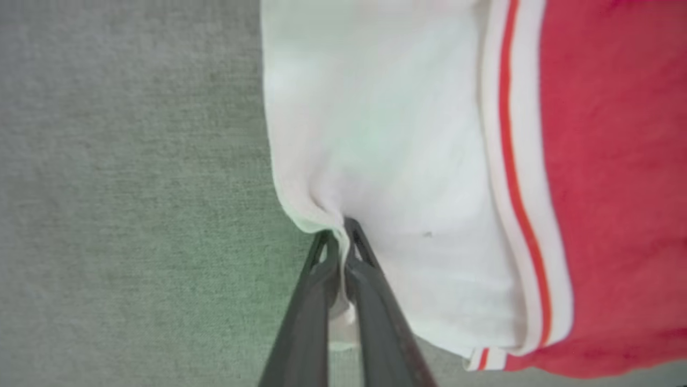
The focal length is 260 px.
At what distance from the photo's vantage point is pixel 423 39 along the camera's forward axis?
0.074 metres

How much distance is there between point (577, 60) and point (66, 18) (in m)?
0.152

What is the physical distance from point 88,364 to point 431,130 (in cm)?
18.0

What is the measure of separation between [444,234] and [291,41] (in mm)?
79

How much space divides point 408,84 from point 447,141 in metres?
0.022

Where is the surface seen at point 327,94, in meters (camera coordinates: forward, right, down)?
(0.079, -0.005, -0.027)

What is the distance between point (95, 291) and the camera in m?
0.101

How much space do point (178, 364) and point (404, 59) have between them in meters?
0.152

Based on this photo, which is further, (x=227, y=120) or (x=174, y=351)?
(x=174, y=351)

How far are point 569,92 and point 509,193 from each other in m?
0.035

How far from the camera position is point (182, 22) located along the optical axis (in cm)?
7.3

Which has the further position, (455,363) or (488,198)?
(455,363)

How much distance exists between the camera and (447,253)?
9.5cm

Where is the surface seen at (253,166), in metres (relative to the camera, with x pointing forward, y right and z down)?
(0.086, -0.029, -0.006)

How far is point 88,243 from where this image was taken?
0.094 metres

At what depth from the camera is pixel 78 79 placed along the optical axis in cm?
7.6

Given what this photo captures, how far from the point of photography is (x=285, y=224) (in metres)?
0.092

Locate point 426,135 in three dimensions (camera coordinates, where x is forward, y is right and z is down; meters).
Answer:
(0.083, 0.026, -0.016)

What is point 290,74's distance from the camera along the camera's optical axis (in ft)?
0.251

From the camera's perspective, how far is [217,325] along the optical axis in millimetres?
108

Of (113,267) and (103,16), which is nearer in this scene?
(103,16)
